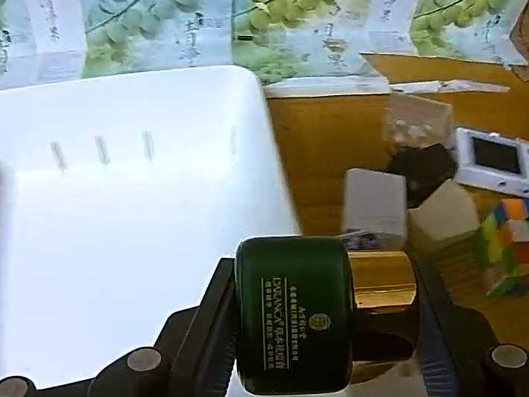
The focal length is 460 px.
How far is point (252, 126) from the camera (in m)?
0.311
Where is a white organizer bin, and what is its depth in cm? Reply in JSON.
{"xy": [78, 211], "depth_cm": 30.9}
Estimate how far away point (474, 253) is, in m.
0.347
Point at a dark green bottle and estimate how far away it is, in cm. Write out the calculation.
Position in the image: (294, 288)
Endpoints: (239, 316), (355, 314)
Span in the image = √((355 - 239)² + (316 - 314)²) = 116 px
True span ≈ 2.6 cm
Distance = focal length × true span / span in the image = 460 × 2.6 / 116 = 10.3 cm
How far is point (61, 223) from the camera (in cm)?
30.0
